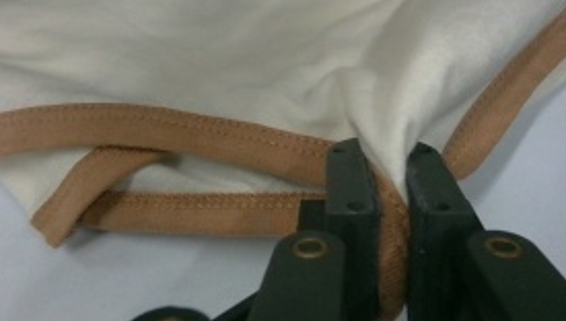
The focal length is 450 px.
<question>Distance of the surface at (186, 241) from the lens (cm)?</question>
<answer>The surface at (186, 241) has a depth from the camera of 12.3 centimetres.</answer>
<question>What distance is the surface at (449, 99) from the camera at (cm)?</question>
<answer>Along the camera's viewing axis, the surface at (449, 99) is 10.4 centimetres out.</answer>
<question>distance camera the surface at (482, 239)
[cm]</question>
<answer>The camera sees the surface at (482, 239) at a depth of 6.8 centimetres.</answer>
<question>Depth to the surface at (126, 73), please. [cm]</question>
<answer>The surface at (126, 73) has a depth from the camera of 13.9 centimetres.</answer>
